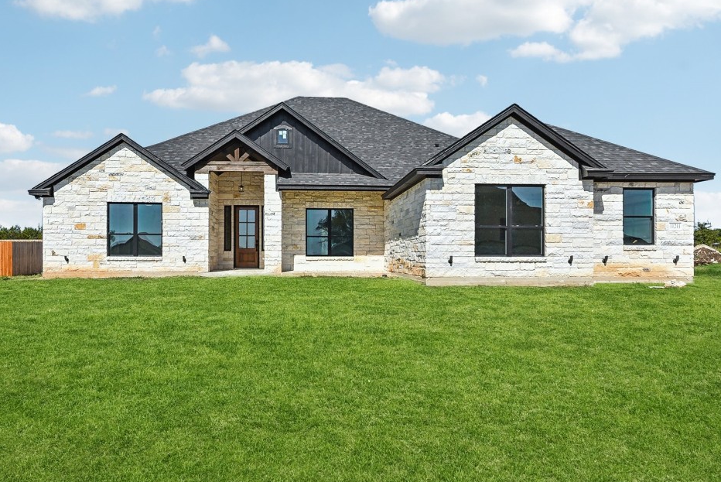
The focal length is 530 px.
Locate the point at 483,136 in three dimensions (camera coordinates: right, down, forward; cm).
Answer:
(361, -308, 1586)

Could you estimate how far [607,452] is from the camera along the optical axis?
233 inches

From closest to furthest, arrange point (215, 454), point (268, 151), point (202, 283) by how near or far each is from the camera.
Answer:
point (215, 454), point (202, 283), point (268, 151)

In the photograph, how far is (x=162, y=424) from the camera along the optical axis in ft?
20.4

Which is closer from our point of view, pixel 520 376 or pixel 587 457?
pixel 587 457

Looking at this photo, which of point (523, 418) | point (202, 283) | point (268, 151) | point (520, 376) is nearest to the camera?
point (523, 418)

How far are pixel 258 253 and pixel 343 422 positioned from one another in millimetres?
15699

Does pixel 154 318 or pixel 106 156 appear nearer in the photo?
pixel 154 318

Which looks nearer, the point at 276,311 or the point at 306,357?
the point at 306,357

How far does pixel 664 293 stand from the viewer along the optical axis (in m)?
14.5

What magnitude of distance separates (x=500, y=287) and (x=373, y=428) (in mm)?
9774

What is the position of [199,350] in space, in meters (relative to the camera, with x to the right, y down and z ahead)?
(-2.67, 1.82, 8.65)

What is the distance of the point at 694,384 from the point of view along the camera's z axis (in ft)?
25.7

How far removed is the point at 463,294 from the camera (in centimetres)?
1369

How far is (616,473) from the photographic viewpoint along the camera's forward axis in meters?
5.51

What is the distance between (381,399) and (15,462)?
4251 mm

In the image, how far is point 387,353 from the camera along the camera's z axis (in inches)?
341

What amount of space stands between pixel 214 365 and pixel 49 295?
7969 mm

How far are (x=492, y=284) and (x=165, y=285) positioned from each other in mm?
9549

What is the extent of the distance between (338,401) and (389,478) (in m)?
1.75

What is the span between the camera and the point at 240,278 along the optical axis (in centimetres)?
1651

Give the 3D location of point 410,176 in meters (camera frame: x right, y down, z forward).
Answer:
(1.52, -1.99, 16.40)

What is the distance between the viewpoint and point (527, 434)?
625cm
